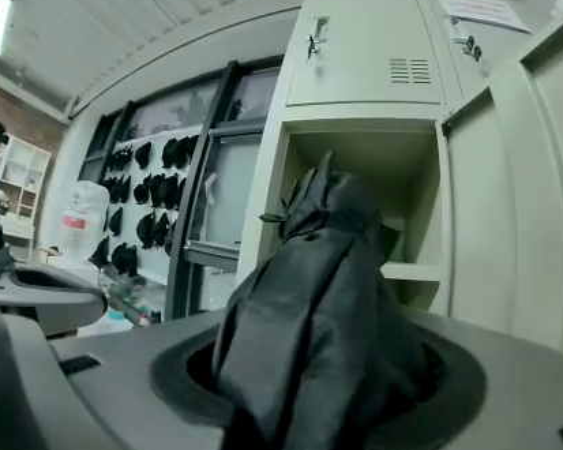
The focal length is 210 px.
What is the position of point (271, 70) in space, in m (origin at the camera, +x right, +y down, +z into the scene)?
(-0.123, -1.256, 1.432)

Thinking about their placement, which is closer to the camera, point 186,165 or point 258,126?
point 258,126

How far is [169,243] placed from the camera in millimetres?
1397

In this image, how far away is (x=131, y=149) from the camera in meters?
1.938

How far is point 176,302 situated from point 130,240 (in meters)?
0.858

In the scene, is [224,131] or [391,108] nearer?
[391,108]

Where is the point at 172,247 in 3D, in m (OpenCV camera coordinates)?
(-0.692, 0.149, 1.276)

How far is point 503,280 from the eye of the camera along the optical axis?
4.71 inches

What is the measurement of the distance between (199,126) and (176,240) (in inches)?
36.08

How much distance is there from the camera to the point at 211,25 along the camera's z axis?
4.011ft

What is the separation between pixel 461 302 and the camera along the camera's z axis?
173mm

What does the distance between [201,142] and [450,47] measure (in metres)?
1.442

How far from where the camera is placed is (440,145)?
213 mm

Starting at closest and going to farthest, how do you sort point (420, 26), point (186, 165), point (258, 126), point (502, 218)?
point (502, 218)
point (420, 26)
point (258, 126)
point (186, 165)

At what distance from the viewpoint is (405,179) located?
517 mm

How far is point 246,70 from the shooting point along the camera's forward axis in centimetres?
149.2

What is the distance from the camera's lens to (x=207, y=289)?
137.9 cm

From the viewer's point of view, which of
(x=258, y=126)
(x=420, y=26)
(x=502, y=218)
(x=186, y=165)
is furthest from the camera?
(x=186, y=165)

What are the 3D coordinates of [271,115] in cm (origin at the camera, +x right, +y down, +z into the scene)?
(-2.1, -18.5, 32.3)

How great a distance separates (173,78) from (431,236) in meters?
2.482

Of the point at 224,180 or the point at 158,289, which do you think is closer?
the point at 224,180

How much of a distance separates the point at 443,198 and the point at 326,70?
0.946ft

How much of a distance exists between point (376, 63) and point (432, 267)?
348 mm
